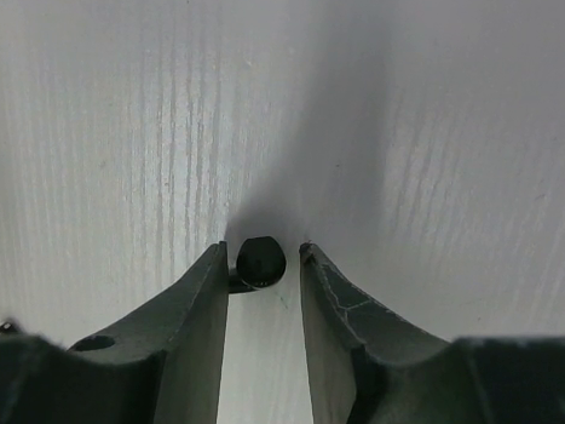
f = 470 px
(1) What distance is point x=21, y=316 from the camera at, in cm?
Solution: 17.4
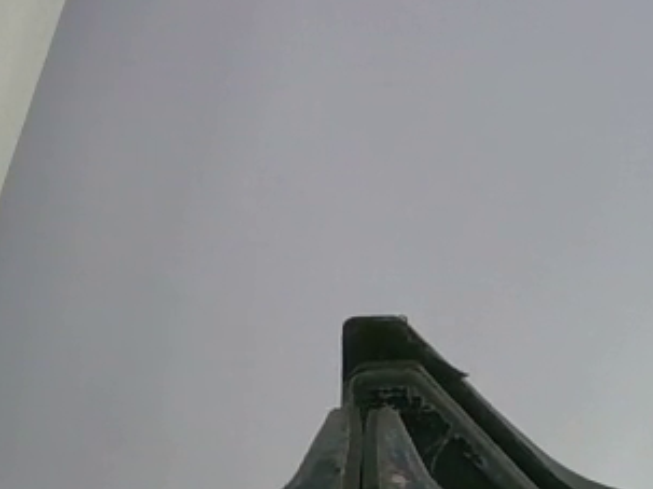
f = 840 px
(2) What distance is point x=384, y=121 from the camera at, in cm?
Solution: 80.0
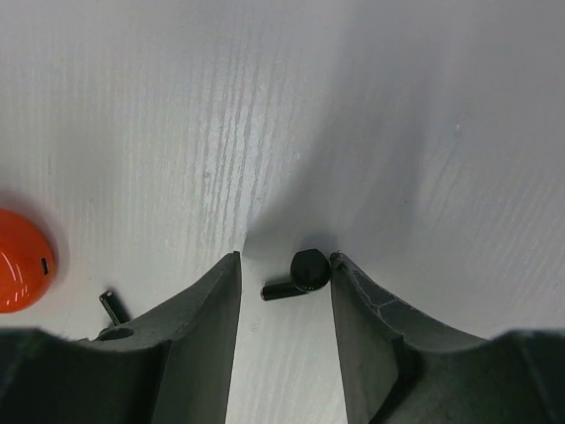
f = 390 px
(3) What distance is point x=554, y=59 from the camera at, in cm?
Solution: 11.5
